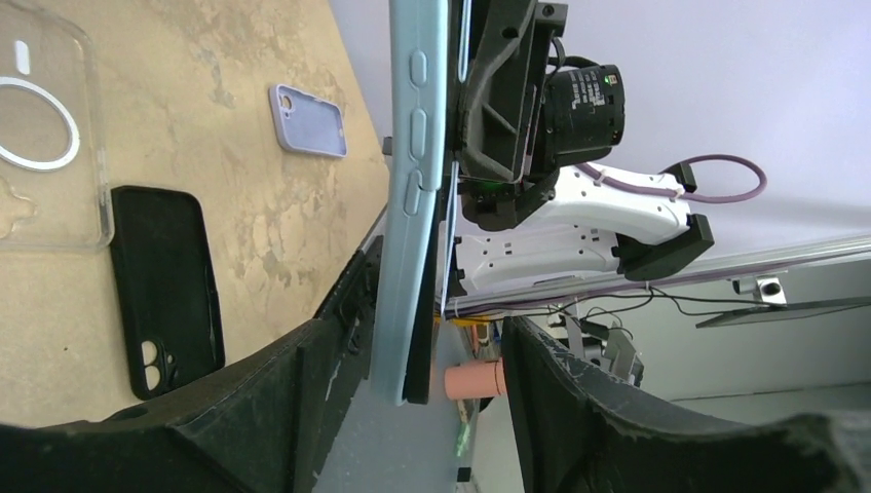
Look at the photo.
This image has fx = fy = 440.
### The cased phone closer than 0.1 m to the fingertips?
Yes

